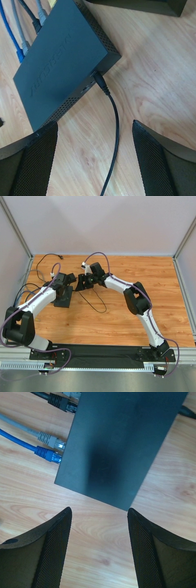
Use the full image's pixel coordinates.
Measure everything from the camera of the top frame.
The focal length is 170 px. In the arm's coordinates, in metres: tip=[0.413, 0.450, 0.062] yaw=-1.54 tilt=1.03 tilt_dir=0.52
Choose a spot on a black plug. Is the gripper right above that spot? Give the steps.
Black plug: pixel (99, 80)
Spot straight below the gripper: (116, 120)
Gap right in the picture ≈ -0.013 m
Gap up in the picture ≈ 0.041 m
Picture right, in the arm's axes = (cos(yaw), sin(yaw)) = (cos(-1.54), sin(-1.54)) = (0.031, -1.000)
Picture up, in the arm's axes = (-sin(yaw), cos(yaw)) = (1.000, 0.031)
Move = gap right * picture right + gap up * picture up = -0.013 * (0.031, -1.000) + 0.041 * (1.000, 0.031) = (0.041, 0.014) m
New position = tip + move = (0.413, 0.450) + (0.041, 0.014) = (0.454, 0.464) m
Distance to move = sqrt(0.041^2 + 0.014^2) = 0.043 m
Lined up (within 0.02 m)? 0.043 >= 0.02, so no
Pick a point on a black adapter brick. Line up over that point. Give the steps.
Black adapter brick: pixel (134, 2)
Spot straight below the gripper: (116, 120)
Gap right in the picture ≈ 0.031 m
Gap up in the picture ≈ 0.101 m
Picture right, in the arm's axes = (cos(yaw), sin(yaw)) = (cos(-1.54), sin(-1.54)) = (0.031, -1.000)
Picture up, in the arm's axes = (-sin(yaw), cos(yaw)) = (1.000, 0.031)
Move = gap right * picture right + gap up * picture up = 0.031 * (0.031, -1.000) + 0.101 * (1.000, 0.031) = (0.102, -0.028) m
New position = tip + move = (0.413, 0.450) + (0.102, -0.028) = (0.515, 0.422) m
Distance to move = sqrt(0.102^2 + (-0.028)^2) = 0.106 m
Lined up before moving (within 0.02 m)? 0.106 >= 0.02, so no
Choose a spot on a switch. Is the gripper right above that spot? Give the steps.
Switch: pixel (61, 53)
Spot straight below the gripper: (116, 120)
Gap right in the picture ≈ -0.061 m
Gap up in the picture ≈ 0.075 m
Picture right, in the arm's axes = (cos(yaw), sin(yaw)) = (cos(-1.54), sin(-1.54)) = (0.031, -1.000)
Picture up, in the arm's axes = (-sin(yaw), cos(yaw)) = (1.000, 0.031)
Move = gap right * picture right + gap up * picture up = -0.061 * (0.031, -1.000) + 0.075 * (1.000, 0.031) = (0.073, 0.063) m
New position = tip + move = (0.413, 0.450) + (0.073, 0.063) = (0.486, 0.513) m
Distance to move = sqrt(0.073^2 + 0.063^2) = 0.096 m
Lined up (within 0.02 m)? 0.096 >= 0.02, so no
